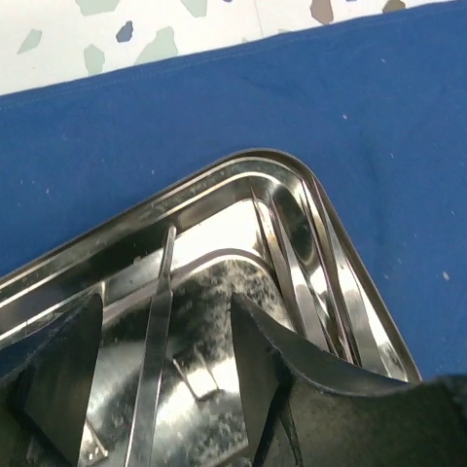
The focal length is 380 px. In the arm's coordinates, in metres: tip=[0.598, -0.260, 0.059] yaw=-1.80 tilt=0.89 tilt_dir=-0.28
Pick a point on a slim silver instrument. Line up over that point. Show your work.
Slim silver instrument: pixel (160, 311)
Where the gripper would land: (165, 291)
Gap right in the image ≈ -0.003 m
Gap up in the image ≈ -0.009 m
Image right, in the arm's axes = (cos(yaw), sin(yaw)) = (cos(-1.80), sin(-1.80)) = (-0.227, -0.974)
Image up, in the arm's axes = (-sin(yaw), cos(yaw)) = (0.974, -0.227)
Move = gap right * image right + gap up * image up = -0.003 * (-0.227, -0.974) + (-0.009) * (0.974, -0.227) = (-0.008, 0.005) m
Target = tip + move = (0.598, -0.260) + (-0.008, 0.005) = (0.590, -0.255) m
Distance to move = sqrt((-0.008)^2 + 0.005^2) = 0.009 m
Lined up to begin with (within 0.02 m)? 0.009 < 0.02, so yes
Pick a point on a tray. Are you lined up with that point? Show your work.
Tray: pixel (115, 233)
Where the gripper would land: (165, 291)
Gap right in the image ≈ -0.024 m
Gap up in the image ≈ 0.027 m
Image right, in the arm's axes = (cos(yaw), sin(yaw)) = (cos(-1.80), sin(-1.80)) = (-0.227, -0.974)
Image up, in the arm's axes = (-sin(yaw), cos(yaw)) = (0.974, -0.227)
Move = gap right * image right + gap up * image up = -0.024 * (-0.227, -0.974) + 0.027 * (0.974, -0.227) = (0.032, 0.017) m
Target = tip + move = (0.598, -0.260) + (0.032, 0.017) = (0.630, -0.243) m
Distance to move = sqrt(0.032^2 + 0.017^2) = 0.036 m
Lined up (within 0.02 m)? 0.036 >= 0.02, so no
